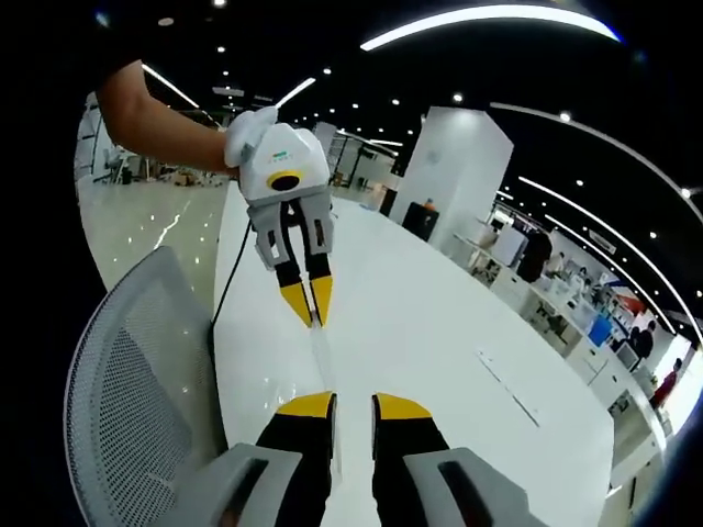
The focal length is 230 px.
> Order pixel (546, 201) and pixel (439, 184) by distance to the camera: which is closest?
pixel (439, 184)
> What is the distance between the camera and pixel (473, 219) in metres?
2.54
> between pixel (173, 365) and pixel (532, 212) which is further from camera
pixel (532, 212)
